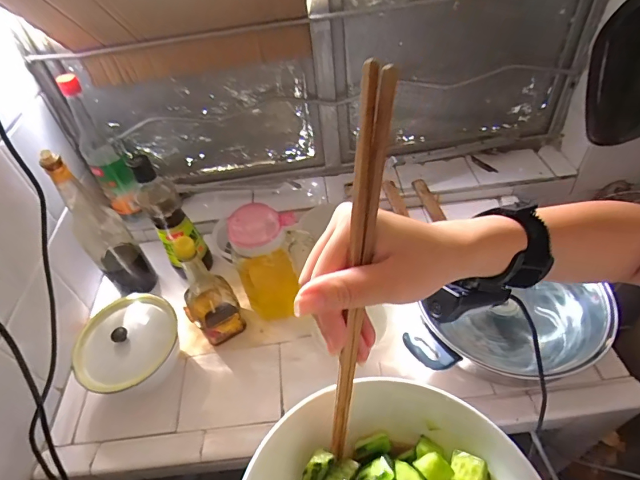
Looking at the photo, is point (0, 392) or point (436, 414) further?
point (0, 392)

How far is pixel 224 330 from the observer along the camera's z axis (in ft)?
2.08

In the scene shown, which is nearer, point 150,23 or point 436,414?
point 436,414

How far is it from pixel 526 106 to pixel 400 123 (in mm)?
261

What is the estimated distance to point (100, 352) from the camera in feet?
1.89

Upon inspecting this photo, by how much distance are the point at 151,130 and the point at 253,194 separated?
230 millimetres

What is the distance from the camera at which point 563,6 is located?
0.68 m

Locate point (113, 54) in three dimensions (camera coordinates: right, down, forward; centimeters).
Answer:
(-34.4, -30.9, 67.1)

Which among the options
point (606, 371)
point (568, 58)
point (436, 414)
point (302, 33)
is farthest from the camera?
point (568, 58)

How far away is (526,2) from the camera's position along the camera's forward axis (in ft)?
2.23

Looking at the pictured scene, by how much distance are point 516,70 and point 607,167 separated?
265 millimetres

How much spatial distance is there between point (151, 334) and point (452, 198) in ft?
2.00

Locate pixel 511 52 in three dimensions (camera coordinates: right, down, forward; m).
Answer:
(0.375, -0.367, 0.789)

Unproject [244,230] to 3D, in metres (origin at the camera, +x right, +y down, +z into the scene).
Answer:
(-0.106, -0.013, 0.563)

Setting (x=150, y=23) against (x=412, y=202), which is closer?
(x=150, y=23)

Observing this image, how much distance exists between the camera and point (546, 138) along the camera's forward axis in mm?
865

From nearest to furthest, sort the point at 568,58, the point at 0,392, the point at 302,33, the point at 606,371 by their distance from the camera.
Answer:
the point at 0,392 → the point at 606,371 → the point at 302,33 → the point at 568,58

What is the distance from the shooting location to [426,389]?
0.893 feet

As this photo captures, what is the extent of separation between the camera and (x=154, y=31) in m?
0.62

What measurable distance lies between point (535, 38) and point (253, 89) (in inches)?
21.10

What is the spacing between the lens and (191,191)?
827 mm

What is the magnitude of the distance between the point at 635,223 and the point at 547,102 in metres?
0.64

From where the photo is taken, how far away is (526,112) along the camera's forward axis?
2.779 ft
